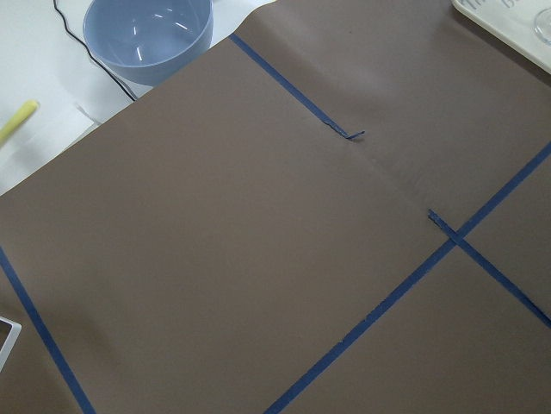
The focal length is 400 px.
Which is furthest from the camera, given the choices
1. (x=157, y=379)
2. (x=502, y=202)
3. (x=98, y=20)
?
(x=98, y=20)

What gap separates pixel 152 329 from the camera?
1.384 feet

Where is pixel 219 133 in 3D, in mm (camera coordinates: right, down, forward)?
(-70, -95, 502)

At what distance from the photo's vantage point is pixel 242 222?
1.499ft

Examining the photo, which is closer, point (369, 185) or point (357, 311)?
point (357, 311)

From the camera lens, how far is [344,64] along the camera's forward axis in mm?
526

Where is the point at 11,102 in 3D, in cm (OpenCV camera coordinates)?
(-44.9, -18.2, 67.7)

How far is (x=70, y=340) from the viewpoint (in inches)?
16.73

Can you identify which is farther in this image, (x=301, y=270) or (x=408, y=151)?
(x=408, y=151)

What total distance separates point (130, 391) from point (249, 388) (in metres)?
0.120

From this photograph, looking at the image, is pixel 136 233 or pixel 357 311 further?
pixel 136 233

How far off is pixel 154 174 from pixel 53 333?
20.6 cm

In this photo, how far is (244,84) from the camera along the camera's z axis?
52.7cm

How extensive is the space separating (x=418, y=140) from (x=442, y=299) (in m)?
0.187

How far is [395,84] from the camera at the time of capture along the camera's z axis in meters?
0.508

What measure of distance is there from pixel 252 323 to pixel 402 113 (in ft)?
1.005

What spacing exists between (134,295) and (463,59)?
0.494m

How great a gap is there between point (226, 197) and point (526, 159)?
0.347m

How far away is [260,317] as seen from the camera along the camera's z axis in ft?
1.369

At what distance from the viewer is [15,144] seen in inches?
25.29

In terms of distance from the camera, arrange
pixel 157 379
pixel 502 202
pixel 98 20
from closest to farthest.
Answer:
pixel 157 379 → pixel 502 202 → pixel 98 20

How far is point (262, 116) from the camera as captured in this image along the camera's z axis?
1.661ft

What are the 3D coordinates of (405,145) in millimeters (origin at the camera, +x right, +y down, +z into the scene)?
(154, -76, 476)
